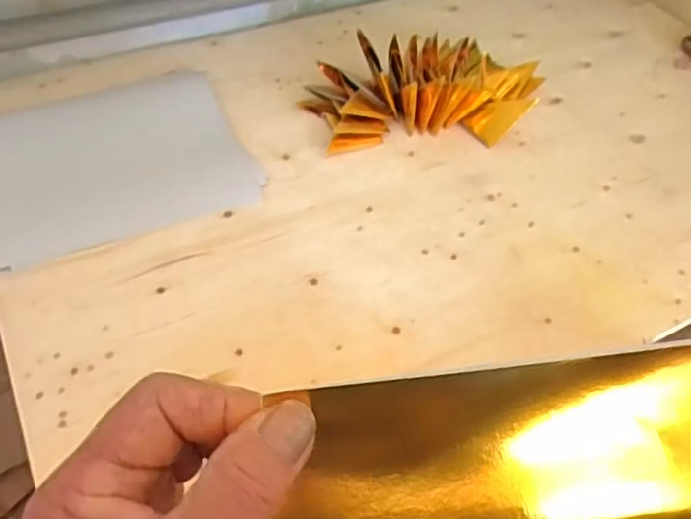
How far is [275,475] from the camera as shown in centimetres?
17.7

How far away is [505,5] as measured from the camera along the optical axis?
100.5 centimetres

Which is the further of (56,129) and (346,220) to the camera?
(56,129)

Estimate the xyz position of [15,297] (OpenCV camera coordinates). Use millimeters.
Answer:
(-289, 33, 584)

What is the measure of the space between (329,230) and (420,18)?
18.37 inches

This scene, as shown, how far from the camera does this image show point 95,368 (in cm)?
53.9

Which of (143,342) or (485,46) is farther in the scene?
(485,46)

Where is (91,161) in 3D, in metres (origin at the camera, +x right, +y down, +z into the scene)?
(-0.268, -0.104, 0.699)

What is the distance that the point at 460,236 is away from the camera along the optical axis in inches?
25.64

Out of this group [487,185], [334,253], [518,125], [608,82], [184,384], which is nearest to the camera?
[184,384]

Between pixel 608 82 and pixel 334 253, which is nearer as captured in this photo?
pixel 334 253

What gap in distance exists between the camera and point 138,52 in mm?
857

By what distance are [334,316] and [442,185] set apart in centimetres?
21.8

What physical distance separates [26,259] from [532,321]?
47.2cm

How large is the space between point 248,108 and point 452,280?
34.1 centimetres

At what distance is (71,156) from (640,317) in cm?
60.1

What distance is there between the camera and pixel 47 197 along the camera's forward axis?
658 millimetres

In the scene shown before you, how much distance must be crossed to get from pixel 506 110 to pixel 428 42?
5.07 inches

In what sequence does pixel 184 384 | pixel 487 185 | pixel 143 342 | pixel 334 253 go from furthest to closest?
pixel 487 185
pixel 334 253
pixel 143 342
pixel 184 384

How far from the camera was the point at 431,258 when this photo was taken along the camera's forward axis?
63.3 cm

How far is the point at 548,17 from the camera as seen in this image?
98.4 centimetres

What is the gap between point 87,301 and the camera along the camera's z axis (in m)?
0.59

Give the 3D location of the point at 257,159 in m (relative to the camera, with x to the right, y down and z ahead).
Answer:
(-0.097, -0.111, 0.720)
